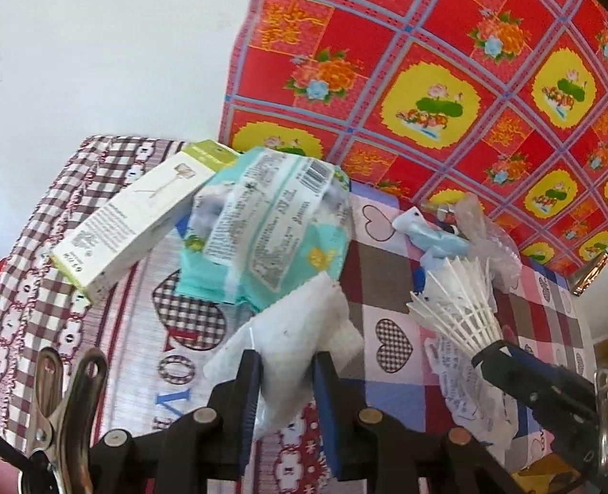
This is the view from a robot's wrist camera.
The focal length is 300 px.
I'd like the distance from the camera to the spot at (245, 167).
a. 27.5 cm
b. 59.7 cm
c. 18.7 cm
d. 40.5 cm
a
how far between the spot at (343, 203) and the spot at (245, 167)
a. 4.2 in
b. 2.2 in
a
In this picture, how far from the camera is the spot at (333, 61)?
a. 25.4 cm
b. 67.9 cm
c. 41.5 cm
a
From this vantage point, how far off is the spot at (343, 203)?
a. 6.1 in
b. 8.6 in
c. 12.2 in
c
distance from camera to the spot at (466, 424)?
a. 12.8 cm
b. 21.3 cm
b
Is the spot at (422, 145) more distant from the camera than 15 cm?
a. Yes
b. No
a
